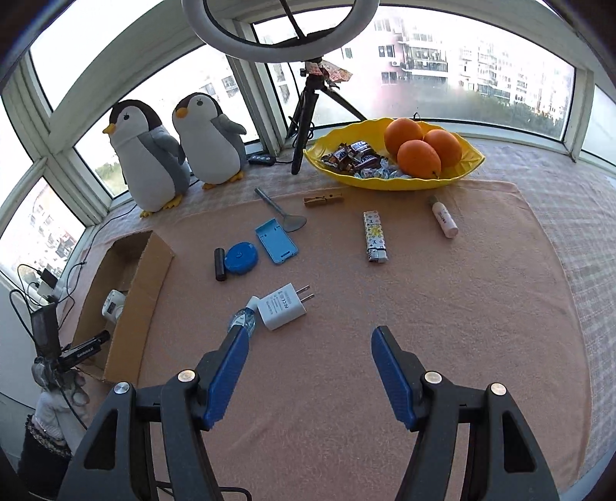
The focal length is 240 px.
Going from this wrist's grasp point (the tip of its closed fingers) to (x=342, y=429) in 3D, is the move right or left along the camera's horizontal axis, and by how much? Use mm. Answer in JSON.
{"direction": "right", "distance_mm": 31}

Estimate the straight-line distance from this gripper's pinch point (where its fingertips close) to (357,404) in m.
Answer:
0.130

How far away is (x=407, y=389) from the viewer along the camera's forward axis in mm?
69

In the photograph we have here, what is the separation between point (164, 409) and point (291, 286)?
0.216 metres

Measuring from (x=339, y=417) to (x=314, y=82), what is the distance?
0.472 meters

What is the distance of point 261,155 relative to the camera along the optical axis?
1.663 ft

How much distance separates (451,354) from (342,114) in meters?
0.504

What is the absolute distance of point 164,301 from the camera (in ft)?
1.092

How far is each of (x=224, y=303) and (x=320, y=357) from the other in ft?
0.492

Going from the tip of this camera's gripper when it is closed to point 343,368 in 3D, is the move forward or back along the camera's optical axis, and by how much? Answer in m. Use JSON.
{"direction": "forward", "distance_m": 0.098}

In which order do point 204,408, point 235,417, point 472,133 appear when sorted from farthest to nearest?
1. point 472,133
2. point 235,417
3. point 204,408

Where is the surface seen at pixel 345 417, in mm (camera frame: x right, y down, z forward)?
(36, 146, 197)

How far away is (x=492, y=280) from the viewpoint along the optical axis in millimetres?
231

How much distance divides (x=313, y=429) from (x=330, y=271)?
185 millimetres

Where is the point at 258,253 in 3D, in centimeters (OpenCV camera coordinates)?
(-7.3, -2.1, 34.0)

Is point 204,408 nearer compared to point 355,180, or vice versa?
point 204,408

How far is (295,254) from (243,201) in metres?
0.181

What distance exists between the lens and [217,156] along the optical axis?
0.418 m

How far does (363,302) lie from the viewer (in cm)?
26.2

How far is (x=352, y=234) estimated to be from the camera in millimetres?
319

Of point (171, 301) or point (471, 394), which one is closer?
point (471, 394)

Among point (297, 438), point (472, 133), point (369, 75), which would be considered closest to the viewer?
point (297, 438)

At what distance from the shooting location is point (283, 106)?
43.7 cm

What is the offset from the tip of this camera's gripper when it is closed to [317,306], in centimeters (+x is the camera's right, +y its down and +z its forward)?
(0.8, 0.9, 14.3)

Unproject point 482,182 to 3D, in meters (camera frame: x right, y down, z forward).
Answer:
(0.308, -0.150, 0.320)

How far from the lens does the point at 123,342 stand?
9.75 inches

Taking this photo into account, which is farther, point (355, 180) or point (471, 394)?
point (355, 180)
